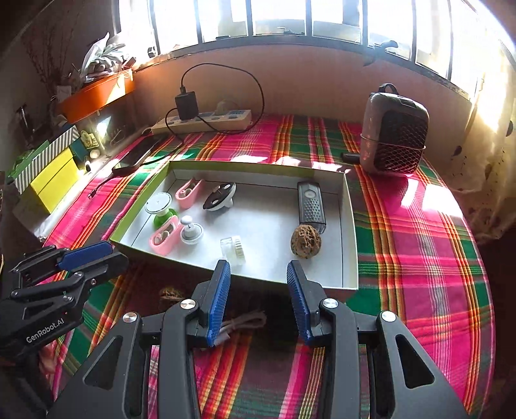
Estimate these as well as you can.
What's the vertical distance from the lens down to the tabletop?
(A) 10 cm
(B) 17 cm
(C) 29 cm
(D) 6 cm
(B) 17 cm
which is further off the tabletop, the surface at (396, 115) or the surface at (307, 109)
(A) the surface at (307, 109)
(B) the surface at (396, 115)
(B) the surface at (396, 115)
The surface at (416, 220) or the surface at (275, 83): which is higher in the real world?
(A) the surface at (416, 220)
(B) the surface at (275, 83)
(B) the surface at (275, 83)
